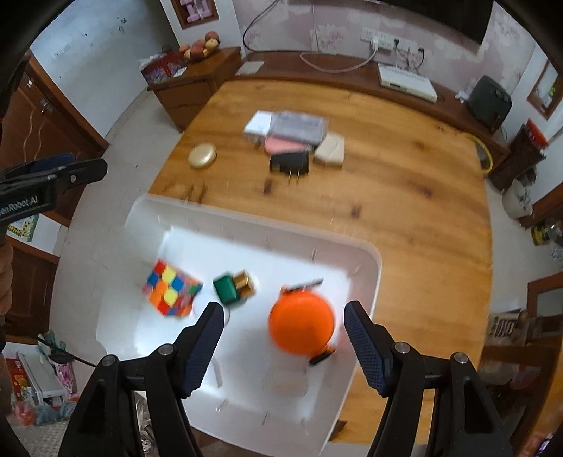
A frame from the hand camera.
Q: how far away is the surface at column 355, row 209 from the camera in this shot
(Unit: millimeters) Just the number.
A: 302
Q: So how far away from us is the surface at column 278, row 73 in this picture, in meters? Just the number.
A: 0.868
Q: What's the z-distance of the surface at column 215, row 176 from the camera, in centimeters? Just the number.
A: 33.9
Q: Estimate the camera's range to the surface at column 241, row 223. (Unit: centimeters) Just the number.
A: 24.2
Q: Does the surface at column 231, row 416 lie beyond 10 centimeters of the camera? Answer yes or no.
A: Yes.
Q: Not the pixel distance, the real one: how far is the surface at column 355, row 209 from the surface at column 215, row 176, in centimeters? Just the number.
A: 23.1
